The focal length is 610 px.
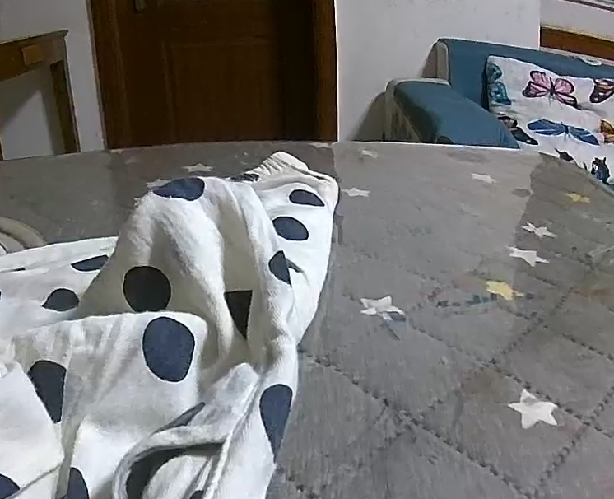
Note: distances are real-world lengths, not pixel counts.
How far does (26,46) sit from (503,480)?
190.2cm

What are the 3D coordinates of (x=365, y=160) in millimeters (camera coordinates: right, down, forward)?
(54, -80, 544)

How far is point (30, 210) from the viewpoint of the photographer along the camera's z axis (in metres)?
0.426

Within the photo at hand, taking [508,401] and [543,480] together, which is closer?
[543,480]

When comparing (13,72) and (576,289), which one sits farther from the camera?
(13,72)

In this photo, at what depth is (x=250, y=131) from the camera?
96.84 inches

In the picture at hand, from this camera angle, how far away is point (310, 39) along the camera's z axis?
2252mm

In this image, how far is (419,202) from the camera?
43.4 cm

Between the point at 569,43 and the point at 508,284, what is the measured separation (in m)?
2.417

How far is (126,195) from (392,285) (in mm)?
232

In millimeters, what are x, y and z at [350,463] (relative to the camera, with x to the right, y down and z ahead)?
(15, 67, 186)

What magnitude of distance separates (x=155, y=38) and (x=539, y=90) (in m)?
1.444

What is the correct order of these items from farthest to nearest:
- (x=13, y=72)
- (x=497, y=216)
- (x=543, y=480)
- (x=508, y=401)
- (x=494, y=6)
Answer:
(x=494, y=6) > (x=13, y=72) > (x=497, y=216) > (x=508, y=401) > (x=543, y=480)

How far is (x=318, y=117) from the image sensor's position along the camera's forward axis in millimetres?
2253

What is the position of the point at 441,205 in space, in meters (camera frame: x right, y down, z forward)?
(0.097, -0.034, 0.432)

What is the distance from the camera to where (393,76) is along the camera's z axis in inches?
86.54

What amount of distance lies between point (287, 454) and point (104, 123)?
7.357 ft

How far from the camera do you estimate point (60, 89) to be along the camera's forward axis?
7.010 feet

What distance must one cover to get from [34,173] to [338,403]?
425mm

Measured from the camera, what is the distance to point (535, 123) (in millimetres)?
1906

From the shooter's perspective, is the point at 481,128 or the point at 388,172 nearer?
the point at 388,172

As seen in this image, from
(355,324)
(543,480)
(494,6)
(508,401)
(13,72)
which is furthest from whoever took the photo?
(494,6)

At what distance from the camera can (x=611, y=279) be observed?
33.4 centimetres
